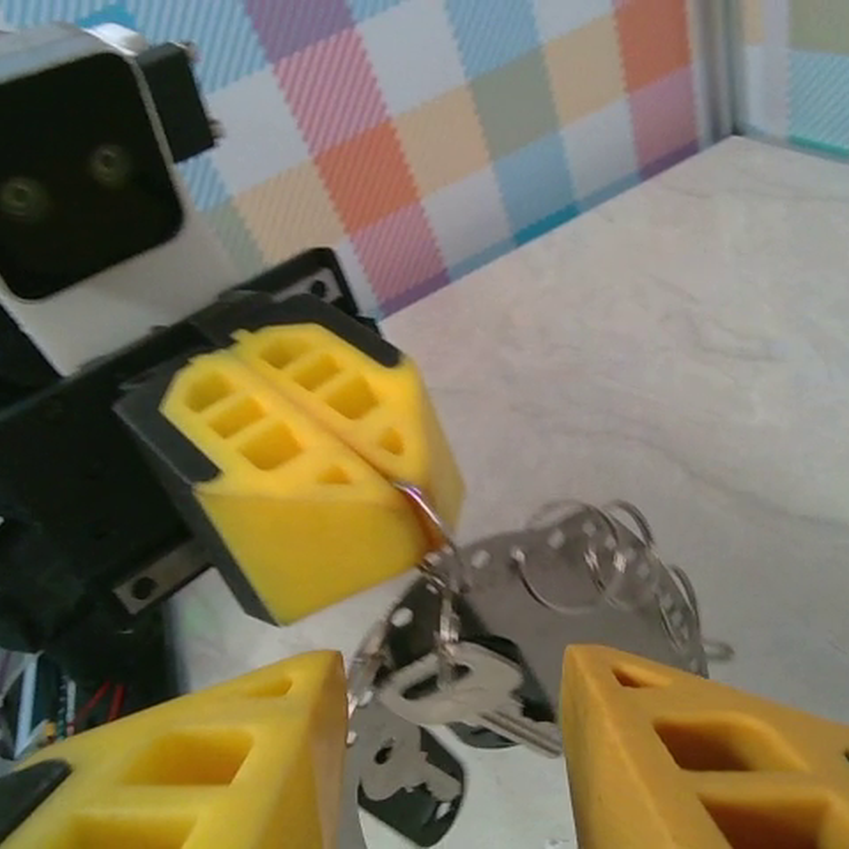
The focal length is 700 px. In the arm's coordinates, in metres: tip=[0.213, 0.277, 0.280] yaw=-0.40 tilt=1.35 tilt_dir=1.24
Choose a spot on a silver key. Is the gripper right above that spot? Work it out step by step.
Silver key: pixel (458, 699)
Going straight down, the gripper lands: below the picture
Offset right in the picture ≈ -0.009 m
Offset up in the picture ≈ 0.018 m
Picture right, in the arm's axes = (cos(yaw), sin(yaw)) = (cos(-0.40), sin(-0.40)) = (0.921, -0.389)
Picture up, in the arm's axes = (-sin(yaw), cos(yaw)) = (0.389, 0.921)
Move = offset right · picture right + offset up · picture up = -0.009 · (0.921, -0.389) + 0.018 · (0.389, 0.921) = (-0.001, 0.020) m
Target = tip + move = (0.213, 0.277) + (-0.001, 0.020) = (0.212, 0.297) m
Distance to move = √((-0.001)² + 0.020²) = 0.02002 m
Lined up (within 0.02 m)? 0.02002 ≥ 0.02, so no
